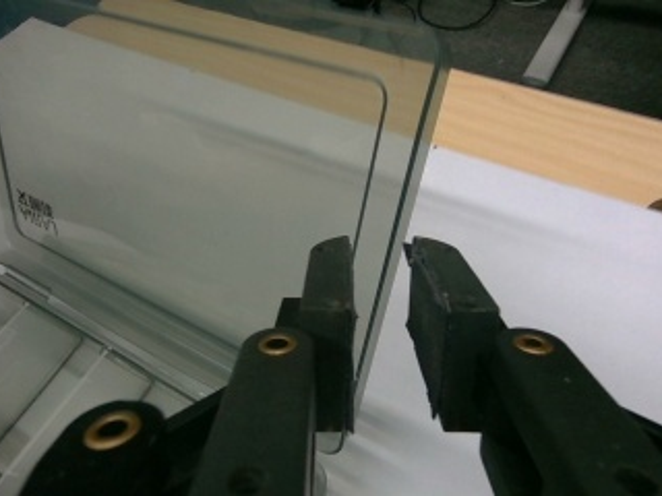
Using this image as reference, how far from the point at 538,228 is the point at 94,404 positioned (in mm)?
220

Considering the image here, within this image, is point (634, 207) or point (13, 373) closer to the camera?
point (13, 373)

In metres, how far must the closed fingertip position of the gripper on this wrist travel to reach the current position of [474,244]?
0.13

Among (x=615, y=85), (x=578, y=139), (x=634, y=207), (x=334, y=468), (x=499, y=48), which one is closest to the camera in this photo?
(x=334, y=468)

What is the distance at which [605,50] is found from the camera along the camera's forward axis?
1.26 metres

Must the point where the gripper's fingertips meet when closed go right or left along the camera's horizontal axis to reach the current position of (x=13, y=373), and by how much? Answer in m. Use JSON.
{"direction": "left", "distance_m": 0.151}

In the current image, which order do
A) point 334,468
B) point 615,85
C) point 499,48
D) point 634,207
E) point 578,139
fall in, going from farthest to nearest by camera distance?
point 499,48
point 615,85
point 578,139
point 634,207
point 334,468

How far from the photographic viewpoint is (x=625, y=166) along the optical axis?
10.72 inches

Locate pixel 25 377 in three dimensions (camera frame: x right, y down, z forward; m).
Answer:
(-0.138, 0.059, 0.206)

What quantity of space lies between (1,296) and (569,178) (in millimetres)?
316

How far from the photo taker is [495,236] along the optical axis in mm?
230

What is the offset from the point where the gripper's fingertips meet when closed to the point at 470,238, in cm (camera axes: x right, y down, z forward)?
(6.1, -1.1, 12.0)

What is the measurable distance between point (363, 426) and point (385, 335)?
42 mm

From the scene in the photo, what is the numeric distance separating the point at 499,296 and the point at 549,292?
0.077 feet

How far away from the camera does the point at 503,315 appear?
8.15 inches

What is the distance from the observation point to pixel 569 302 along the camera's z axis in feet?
0.68

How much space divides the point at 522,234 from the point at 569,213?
0.03m

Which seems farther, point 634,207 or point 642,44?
point 642,44

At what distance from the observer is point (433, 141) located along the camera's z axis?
304 mm

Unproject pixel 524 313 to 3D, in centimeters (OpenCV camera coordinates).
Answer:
(9.0, 3.0, 20.6)

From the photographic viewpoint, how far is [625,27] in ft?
4.26

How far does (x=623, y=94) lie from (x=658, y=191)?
44.88 inches

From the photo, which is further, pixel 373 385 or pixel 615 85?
pixel 615 85

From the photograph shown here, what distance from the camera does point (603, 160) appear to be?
27.7 centimetres

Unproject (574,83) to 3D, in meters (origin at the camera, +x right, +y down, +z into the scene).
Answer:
(0.665, -0.450, 1.204)

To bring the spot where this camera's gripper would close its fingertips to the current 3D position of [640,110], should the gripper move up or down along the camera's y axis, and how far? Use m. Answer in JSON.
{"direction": "up", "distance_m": 0.360}

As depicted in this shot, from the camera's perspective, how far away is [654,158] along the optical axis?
27.3cm
